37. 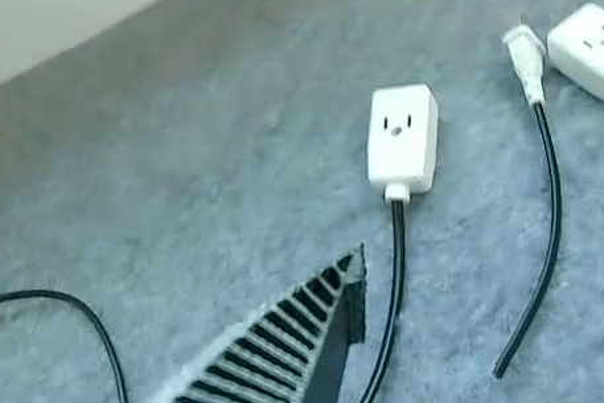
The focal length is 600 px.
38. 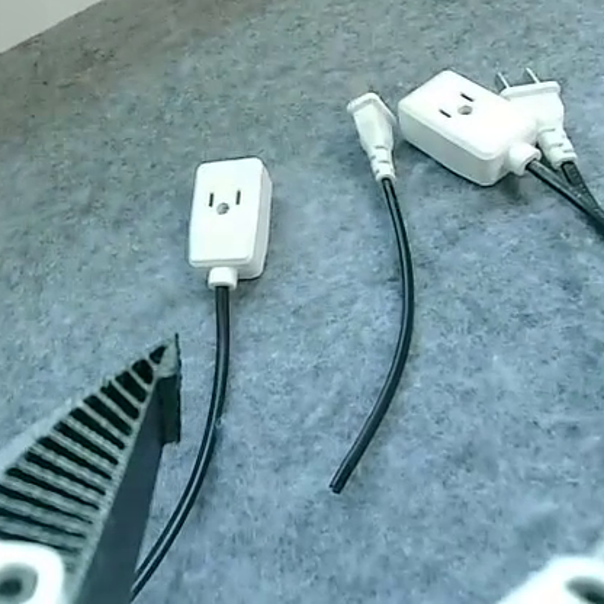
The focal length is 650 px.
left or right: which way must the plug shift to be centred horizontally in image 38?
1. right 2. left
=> 2.
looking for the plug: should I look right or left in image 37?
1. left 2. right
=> 2.
